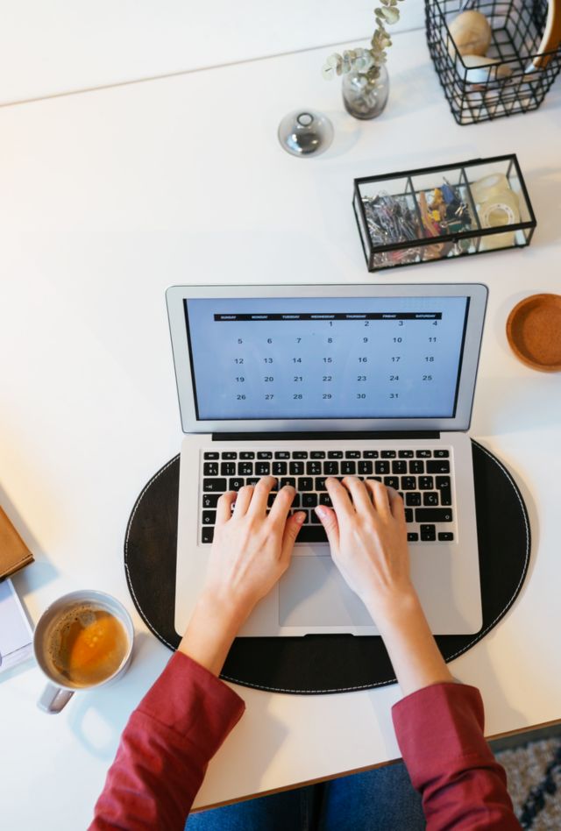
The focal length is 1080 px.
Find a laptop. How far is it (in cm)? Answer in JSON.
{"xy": [332, 423], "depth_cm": 117.8}
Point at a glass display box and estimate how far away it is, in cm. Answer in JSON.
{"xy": [443, 211], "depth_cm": 126.0}
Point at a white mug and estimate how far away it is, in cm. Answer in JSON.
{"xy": [46, 631], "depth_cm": 109.7}
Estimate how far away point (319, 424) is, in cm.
117.9
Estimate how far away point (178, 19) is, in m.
1.296
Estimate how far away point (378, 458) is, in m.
1.175
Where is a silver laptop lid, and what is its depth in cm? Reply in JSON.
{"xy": [326, 358], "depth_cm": 112.3}
